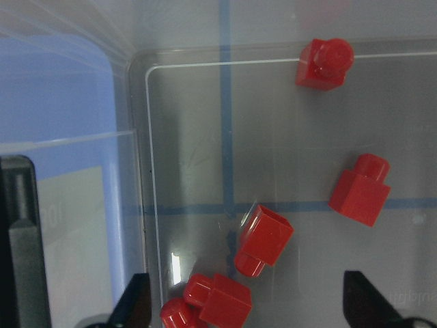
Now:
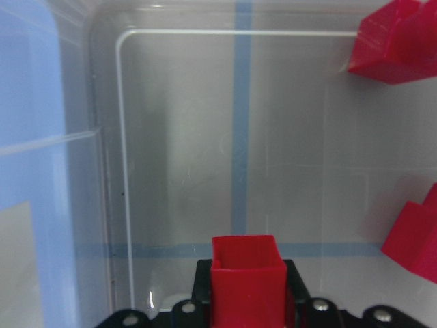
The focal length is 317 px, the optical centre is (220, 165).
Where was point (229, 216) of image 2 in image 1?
[222, 185]
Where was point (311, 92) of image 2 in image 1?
[272, 99]
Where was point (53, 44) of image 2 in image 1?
[109, 78]
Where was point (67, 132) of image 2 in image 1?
[117, 131]
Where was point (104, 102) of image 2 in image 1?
[138, 112]
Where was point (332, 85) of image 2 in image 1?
[286, 94]
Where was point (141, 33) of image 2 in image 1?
[161, 68]
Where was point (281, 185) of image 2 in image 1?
[256, 162]
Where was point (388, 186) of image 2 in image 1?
[331, 161]
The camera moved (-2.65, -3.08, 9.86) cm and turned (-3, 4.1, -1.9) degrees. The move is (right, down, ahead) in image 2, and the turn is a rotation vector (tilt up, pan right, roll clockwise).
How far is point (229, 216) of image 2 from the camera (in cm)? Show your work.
Match in image 1: (222, 185)
Lens distortion: small
Corrected for the turn = (222, 185) rotated by (3, -4.1, 1.9) degrees = (199, 168)
Disparity in y = 168 − 216 = -48 px
Pixels from centre = 168 − 165 = 3 px
Depth = (focal length × move down − pixels from centre × move ahead) / disparity = (317 × (-3.08) − 3 × 9.86) / (-48) = (-976.36 − 29.58) / (-48) = -1005.94 / (-48) = 21.0 cm
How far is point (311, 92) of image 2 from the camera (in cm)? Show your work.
Match in image 1: (272, 99)
Lens distortion: small
Corrected for the turn = (272, 99) rotated by (3, -4.1, 1.9) degrees = (252, 84)
Disparity in x = 252 − 311 = -59 px
Pixels from centre = 252 − 220 = 32 px
Depth = (focal length × move right − pixels from centre × move ahead) / disparity = (317 × (-2.65) − 32 × 9.86) / (-59) = (-840.05 − 315.52) / (-59) = -1155.57 / (-59) = 19.6 cm
